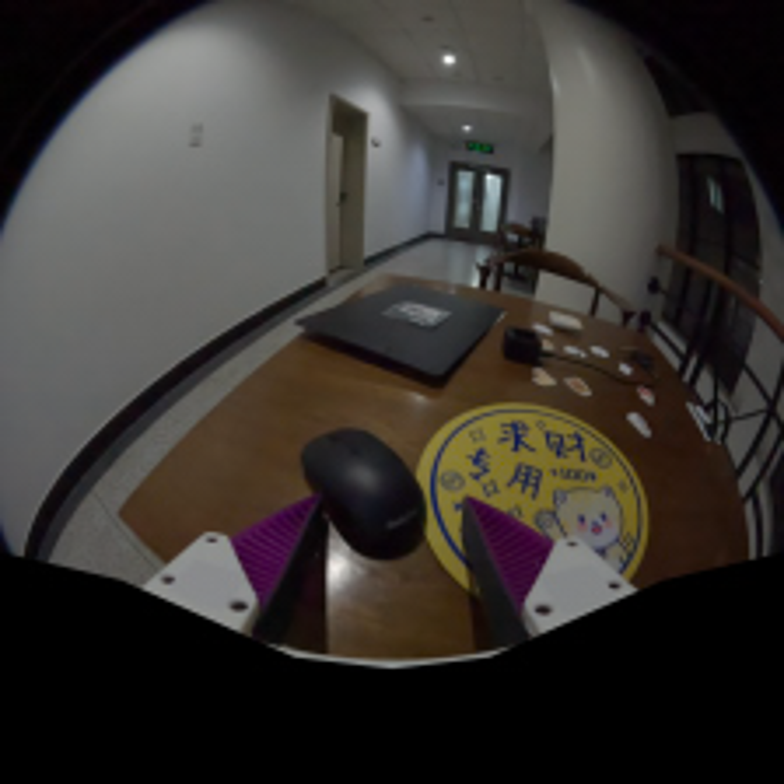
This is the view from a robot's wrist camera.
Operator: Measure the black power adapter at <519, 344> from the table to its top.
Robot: approx. 32 millimeters
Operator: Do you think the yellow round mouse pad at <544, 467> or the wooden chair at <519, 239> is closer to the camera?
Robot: the yellow round mouse pad
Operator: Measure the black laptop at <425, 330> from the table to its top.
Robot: approx. 17 millimeters
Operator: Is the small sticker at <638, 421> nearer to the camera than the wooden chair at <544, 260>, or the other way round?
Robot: the small sticker
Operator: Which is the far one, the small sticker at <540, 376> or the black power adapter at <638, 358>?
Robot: the black power adapter
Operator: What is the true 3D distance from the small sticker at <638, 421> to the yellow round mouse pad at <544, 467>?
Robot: approx. 194 millimeters
